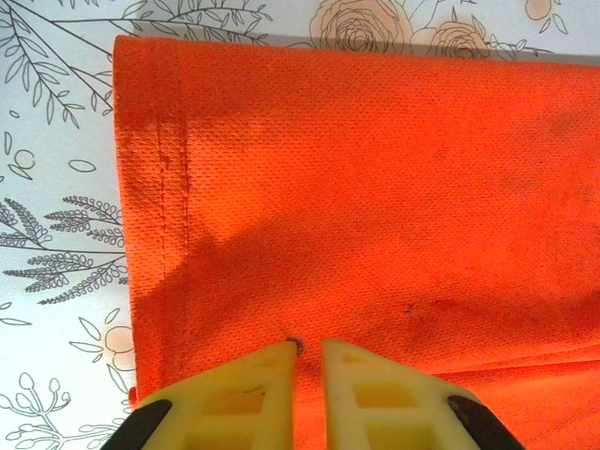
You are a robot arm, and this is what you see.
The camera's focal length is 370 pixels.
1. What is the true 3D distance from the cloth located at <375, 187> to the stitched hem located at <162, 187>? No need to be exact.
72 millimetres.
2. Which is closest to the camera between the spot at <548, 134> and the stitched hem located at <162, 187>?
The stitched hem located at <162, 187>.
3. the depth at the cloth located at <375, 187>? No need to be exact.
132 millimetres.
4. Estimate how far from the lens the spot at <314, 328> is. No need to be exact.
130 millimetres.
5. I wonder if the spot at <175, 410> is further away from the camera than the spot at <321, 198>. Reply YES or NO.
NO.
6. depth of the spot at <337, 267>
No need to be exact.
132 millimetres.
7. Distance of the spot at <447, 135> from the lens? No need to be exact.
135 millimetres.
